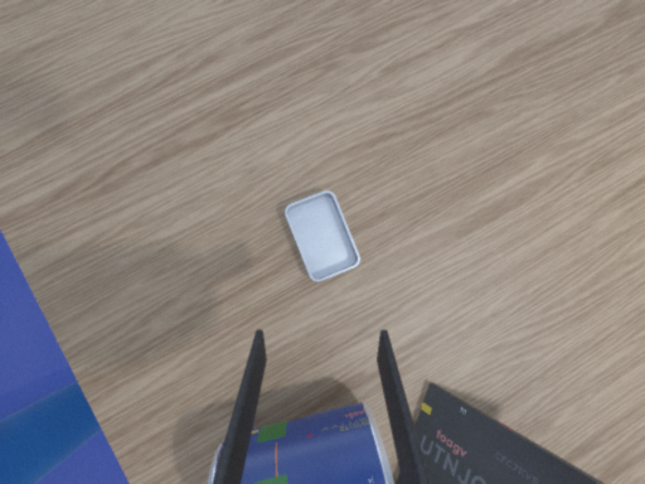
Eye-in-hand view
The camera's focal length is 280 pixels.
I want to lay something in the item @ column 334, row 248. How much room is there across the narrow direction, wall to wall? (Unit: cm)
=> 4 cm
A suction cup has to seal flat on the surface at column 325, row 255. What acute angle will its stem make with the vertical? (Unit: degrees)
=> 0°
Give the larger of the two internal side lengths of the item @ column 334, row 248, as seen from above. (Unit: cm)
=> 6 cm
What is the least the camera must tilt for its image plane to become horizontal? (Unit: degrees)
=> 5°
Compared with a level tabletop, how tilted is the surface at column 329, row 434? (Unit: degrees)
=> 68°
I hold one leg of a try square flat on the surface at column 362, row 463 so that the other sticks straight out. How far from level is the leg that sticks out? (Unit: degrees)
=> 53°
